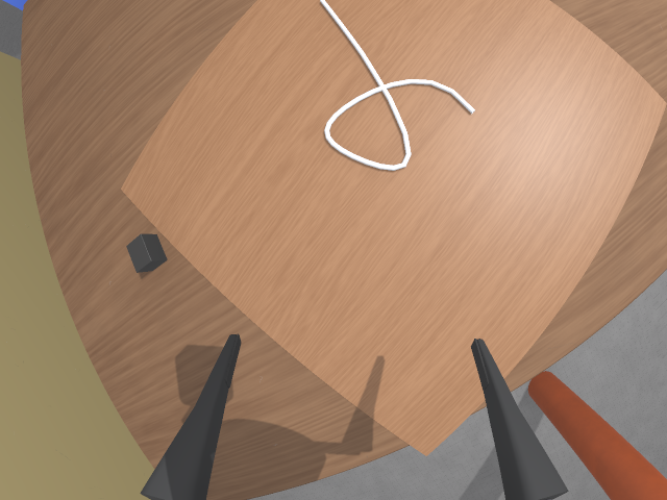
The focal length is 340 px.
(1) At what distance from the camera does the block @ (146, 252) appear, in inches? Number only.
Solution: 9.6
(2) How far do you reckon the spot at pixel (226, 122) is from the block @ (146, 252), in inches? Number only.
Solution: 4.8
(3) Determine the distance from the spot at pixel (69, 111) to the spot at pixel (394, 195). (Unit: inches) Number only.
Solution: 15.1
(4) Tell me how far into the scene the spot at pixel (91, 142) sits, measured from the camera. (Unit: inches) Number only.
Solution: 11.2
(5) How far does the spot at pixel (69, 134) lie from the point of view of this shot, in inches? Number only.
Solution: 11.6
